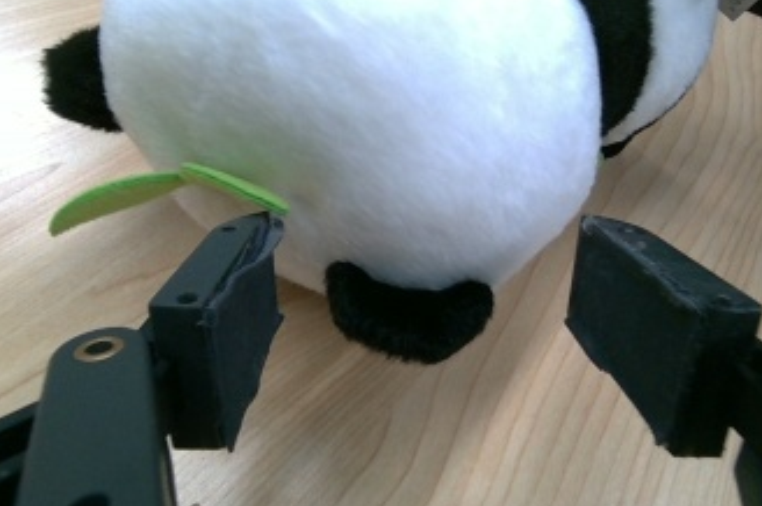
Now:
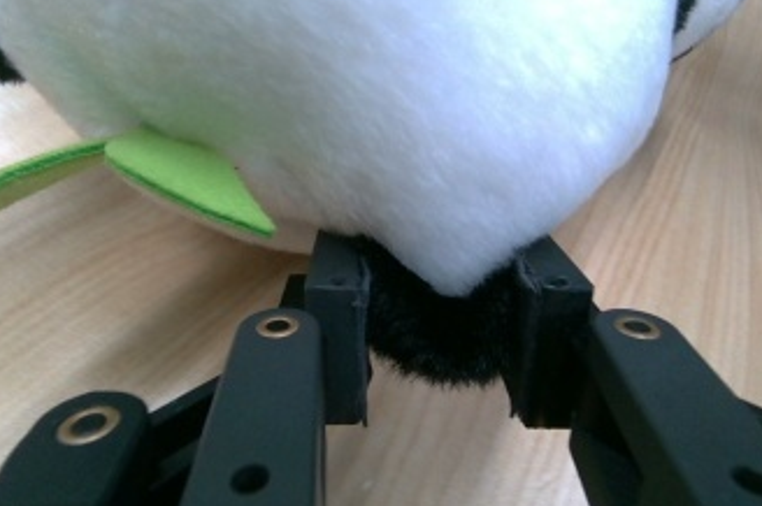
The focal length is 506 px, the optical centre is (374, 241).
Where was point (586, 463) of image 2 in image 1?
on the gripper
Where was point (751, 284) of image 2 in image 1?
out of view
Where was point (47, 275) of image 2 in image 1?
hidden
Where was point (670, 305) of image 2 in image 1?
hidden
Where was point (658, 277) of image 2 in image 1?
hidden
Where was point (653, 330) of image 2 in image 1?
on the gripper
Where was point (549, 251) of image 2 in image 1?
on the gripper
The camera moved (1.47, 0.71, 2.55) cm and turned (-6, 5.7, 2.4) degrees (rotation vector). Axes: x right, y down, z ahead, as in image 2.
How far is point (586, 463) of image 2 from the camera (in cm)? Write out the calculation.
Match in image 1: it moves with the camera, so can't triangulate
Depth ≈ 7.3 cm
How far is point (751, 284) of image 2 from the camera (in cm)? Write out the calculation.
Match in image 1: out of view, so can't triangulate
Depth ≈ 18.4 cm
